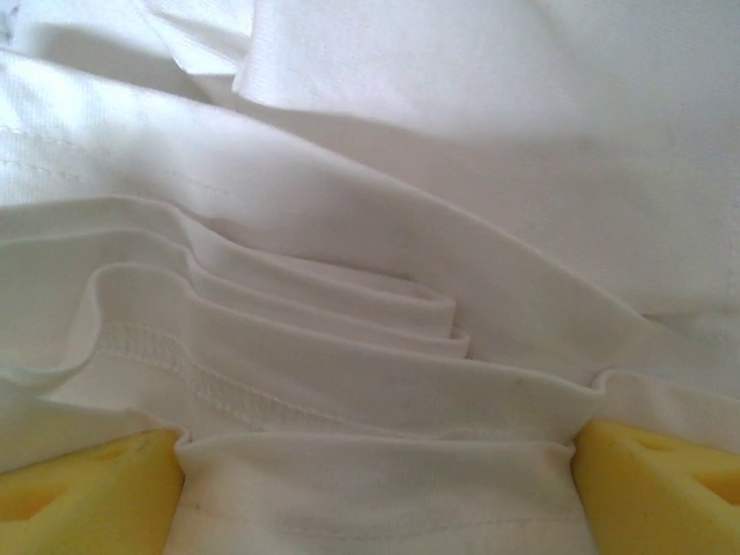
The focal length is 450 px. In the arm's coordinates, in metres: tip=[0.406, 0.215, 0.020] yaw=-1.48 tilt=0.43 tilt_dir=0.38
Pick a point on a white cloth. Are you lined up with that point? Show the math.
White cloth: at (374, 367)
Going straight down, the gripper lands at: (379, 449)
Offset right in the image ≈ 0.000 m
Offset up in the image ≈ 0.018 m
Image right, in the arm's axes = (cos(yaw), sin(yaw)) = (cos(-1.48), sin(-1.48)) = (0.091, -0.996)
Image up, in the arm's axes = (-sin(yaw), cos(yaw)) = (0.996, 0.091)
Move = offset right × image right + offset up × image up = 0.000 × (0.091, -0.996) + 0.018 × (0.996, 0.091) = (0.018, 0.002) m
Target = tip + move = (0.406, 0.215) + (0.018, 0.002) = (0.424, 0.217) m
Distance to move = √(0.018² + 0.002²) = 0.018 m
Lined up (within 0.02 m)? 0.018 < 0.02, so yes
